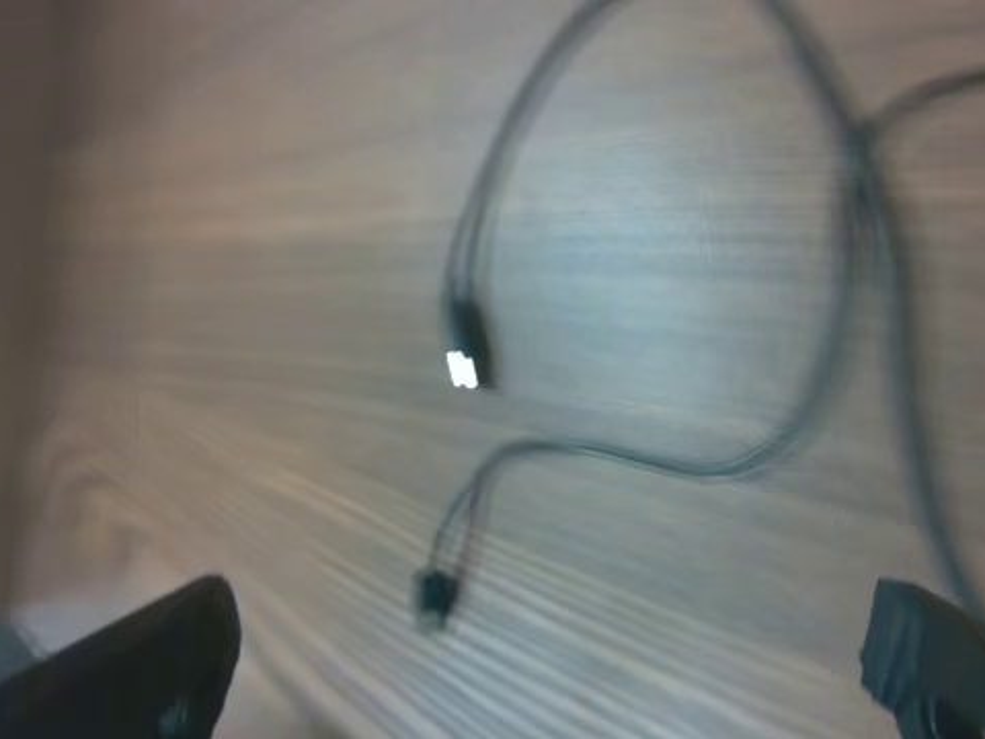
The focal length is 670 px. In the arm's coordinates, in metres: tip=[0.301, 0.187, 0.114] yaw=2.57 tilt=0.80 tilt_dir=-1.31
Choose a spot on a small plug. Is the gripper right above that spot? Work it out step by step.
Small plug: at (434, 581)
Spot straight below the gripper: (823, 515)
Error right in the image ≈ -0.166 m
Error up in the image ≈ -0.043 m
Image right, in the arm's axes = (cos(yaw), sin(yaw)) = (cos(2.57), sin(2.57)) = (-0.841, 0.541)
Image up, in the arm's axes = (-sin(yaw), cos(yaw)) = (-0.541, -0.841)
Move = error right × image right + error up × image up = -0.166 × (-0.841, 0.541) + (-0.043) × (-0.541, -0.841) = (0.163, -0.054) m
Goal = tip + move = (0.301, 0.187) + (0.163, -0.054) = (0.464, 0.133) m
Distance to move = √(0.163² + (-0.054)²) = 0.172 m
Lined up (within 0.02 m)? 0.172 ≥ 0.02, so no
